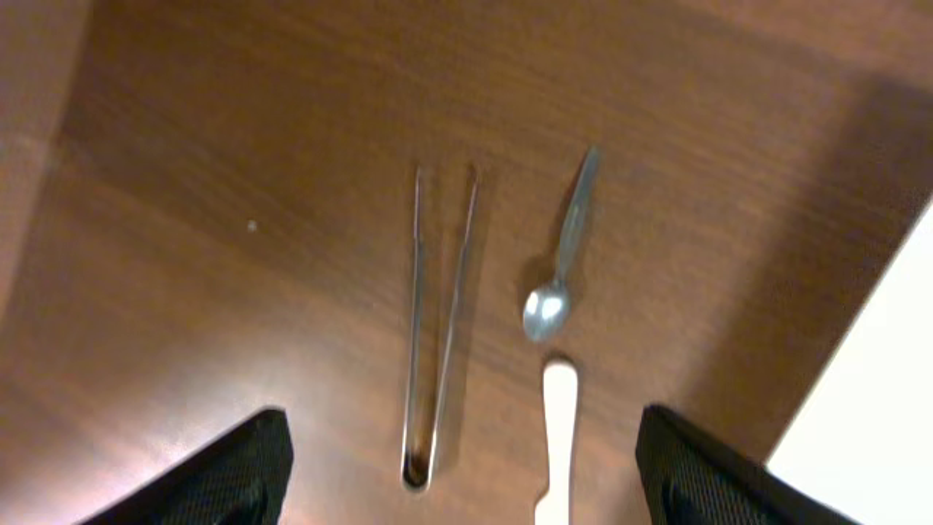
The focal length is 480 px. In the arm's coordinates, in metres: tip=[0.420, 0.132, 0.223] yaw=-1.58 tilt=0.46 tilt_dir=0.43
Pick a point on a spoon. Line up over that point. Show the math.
Spoon: at (545, 314)
Where the gripper would land: (536, 301)
Error right in the image ≈ 0.007 m
Error up in the image ≈ -0.008 m
Image right, in the arm's axes = (cos(yaw), sin(yaw)) = (cos(-1.58), sin(-1.58)) = (-0.009, -1.000)
Image up, in the arm's axes = (-sin(yaw), cos(yaw)) = (1.000, -0.009)
Move = error right × image right + error up × image up = 0.007 × (-0.009, -1.000) + (-0.008) × (1.000, -0.009) = (-0.008, -0.007) m
Goal = tip + move = (0.420, 0.132) + (-0.008, -0.007) = (0.412, 0.125) m
Distance to move = √((-0.008)² + (-0.007)²) = 0.011 m
Lined up already (within 0.02 m)? 0.011 < 0.02, so yes
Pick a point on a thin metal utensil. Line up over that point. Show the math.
Thin metal utensil: at (416, 467)
Where the gripper would land: (536, 301)
Error right in the image ≈ -0.087 m
Error up in the image ≈ -0.128 m
Image right, in the arm's axes = (cos(yaw), sin(yaw)) = (cos(-1.58), sin(-1.58)) = (-0.009, -1.000)
Image up, in the arm's axes = (-sin(yaw), cos(yaw)) = (1.000, -0.009)
Move = error right × image right + error up × image up = -0.087 × (-0.009, -1.000) + (-0.128) × (1.000, -0.009) = (-0.127, 0.088) m
Goal = tip + move = (0.420, 0.132) + (-0.127, 0.088) = (0.293, 0.220) m
Distance to move = √((-0.127)² + 0.088²) = 0.155 m
Lined up already (within 0.02 m)? 0.155 ≥ 0.02, so no
